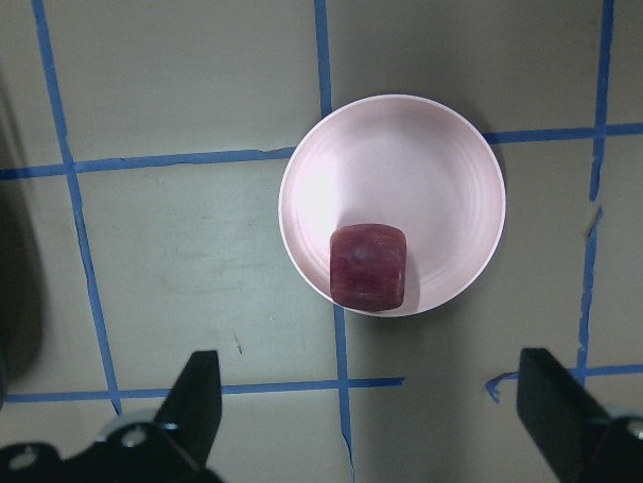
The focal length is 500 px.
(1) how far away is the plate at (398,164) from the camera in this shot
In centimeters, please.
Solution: 44.2 cm
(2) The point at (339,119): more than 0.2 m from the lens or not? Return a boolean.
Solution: true
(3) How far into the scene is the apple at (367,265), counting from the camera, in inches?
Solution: 15.4 in
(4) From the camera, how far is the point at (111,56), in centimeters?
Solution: 43.1 cm
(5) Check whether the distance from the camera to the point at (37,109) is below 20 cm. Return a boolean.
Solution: false
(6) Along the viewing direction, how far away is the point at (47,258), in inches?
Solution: 19.0 in
